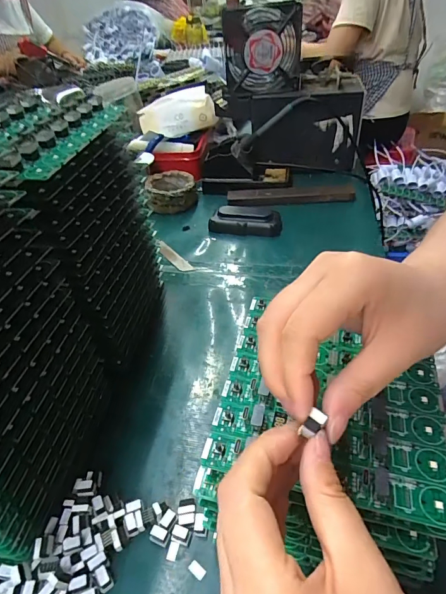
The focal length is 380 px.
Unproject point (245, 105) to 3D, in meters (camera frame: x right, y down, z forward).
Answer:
(0.038, -0.323, 0.637)

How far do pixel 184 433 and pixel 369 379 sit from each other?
8.28 inches

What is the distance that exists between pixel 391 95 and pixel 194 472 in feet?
4.513

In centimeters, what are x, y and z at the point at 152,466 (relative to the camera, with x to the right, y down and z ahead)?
(-5.9, 14.1, 31.6)

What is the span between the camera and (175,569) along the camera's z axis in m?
0.265

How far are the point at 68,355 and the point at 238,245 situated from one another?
31.7 centimetres

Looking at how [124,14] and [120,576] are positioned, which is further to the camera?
[124,14]

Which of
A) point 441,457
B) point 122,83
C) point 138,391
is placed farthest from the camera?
point 122,83

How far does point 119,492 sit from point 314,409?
0.671ft

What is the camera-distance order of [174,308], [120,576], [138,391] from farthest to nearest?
1. [174,308]
2. [138,391]
3. [120,576]

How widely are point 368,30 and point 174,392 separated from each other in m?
1.253

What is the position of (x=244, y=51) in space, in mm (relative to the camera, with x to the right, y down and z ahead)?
(32, -376, 576)

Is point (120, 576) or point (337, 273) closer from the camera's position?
point (337, 273)

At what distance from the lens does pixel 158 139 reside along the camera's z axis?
665mm

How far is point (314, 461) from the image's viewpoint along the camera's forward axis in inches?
6.35

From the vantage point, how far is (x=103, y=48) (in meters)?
1.625

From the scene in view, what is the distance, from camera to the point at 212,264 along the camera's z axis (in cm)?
52.4

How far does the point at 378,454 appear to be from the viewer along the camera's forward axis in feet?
0.708

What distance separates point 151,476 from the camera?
30.9cm

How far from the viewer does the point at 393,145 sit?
47.03 inches

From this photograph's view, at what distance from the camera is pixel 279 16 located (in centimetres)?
57.1

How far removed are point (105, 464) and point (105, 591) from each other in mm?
88

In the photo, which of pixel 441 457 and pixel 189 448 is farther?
pixel 189 448
